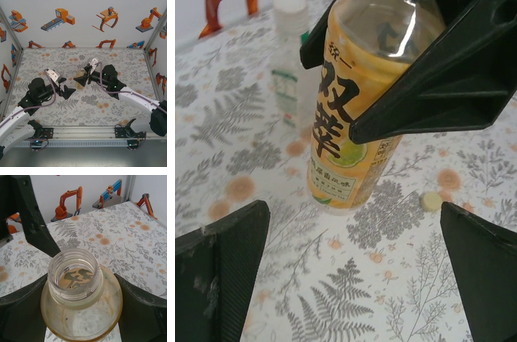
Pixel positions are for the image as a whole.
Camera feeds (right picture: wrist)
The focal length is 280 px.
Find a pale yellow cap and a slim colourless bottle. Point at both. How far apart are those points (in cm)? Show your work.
Pale yellow cap: pixel (432, 201), depth ~ 42.2 cm
Slim colourless bottle: pixel (291, 79), depth ~ 38.0 cm
Gap across the image ~ 26.7 cm
Depth gap = 42.2 - 38.0 = 4.2 cm
Distance = sqrt(gap across the image**2 + depth gap**2) = sqrt(26.7**2 + 4.2**2) = 27.0 cm
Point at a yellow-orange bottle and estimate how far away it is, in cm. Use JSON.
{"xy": [339, 135], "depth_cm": 16.7}
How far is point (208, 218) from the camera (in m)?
0.384
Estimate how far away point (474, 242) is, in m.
0.105
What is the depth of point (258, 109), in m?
0.492
